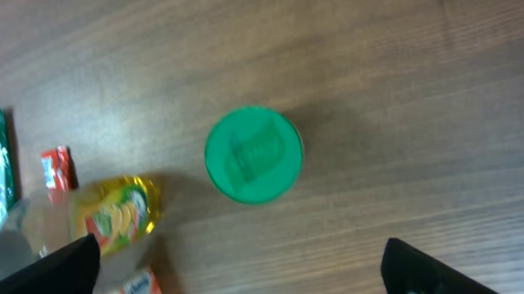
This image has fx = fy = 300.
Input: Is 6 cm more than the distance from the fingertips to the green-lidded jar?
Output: no
